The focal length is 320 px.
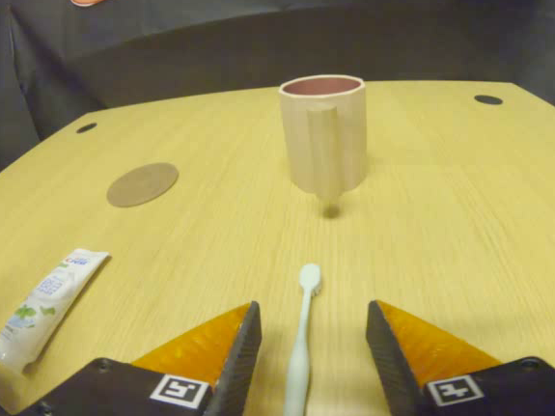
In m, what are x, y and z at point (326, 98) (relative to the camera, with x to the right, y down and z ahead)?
(0.036, -0.092, 0.217)

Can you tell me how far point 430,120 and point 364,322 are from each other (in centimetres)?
34.8

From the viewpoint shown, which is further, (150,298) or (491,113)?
(491,113)

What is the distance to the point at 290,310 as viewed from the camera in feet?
0.624

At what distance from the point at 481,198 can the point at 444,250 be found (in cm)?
8.4

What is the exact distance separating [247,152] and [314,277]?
0.766ft

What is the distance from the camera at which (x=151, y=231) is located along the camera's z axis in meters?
0.279

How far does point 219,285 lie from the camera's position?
216 millimetres

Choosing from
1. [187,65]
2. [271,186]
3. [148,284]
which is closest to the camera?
[148,284]

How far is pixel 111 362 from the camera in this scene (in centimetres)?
8.2

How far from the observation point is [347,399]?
133 mm

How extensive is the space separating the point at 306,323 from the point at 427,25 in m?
0.616

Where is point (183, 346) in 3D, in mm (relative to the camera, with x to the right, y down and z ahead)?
(-39, 63, 110)

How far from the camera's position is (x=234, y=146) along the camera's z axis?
1.327ft

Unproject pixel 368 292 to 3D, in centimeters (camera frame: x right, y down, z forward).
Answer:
(5.7, 6.4, 19.0)

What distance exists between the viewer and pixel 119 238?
10.84 inches

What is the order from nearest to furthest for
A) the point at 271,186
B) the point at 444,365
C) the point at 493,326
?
the point at 444,365 → the point at 493,326 → the point at 271,186

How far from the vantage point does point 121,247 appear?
264mm

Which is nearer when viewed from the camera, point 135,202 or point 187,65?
point 135,202

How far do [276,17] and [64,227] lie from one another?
0.551 meters

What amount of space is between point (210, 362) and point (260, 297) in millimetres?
104

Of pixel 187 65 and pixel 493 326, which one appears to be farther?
pixel 187 65

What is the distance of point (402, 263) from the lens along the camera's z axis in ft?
0.666
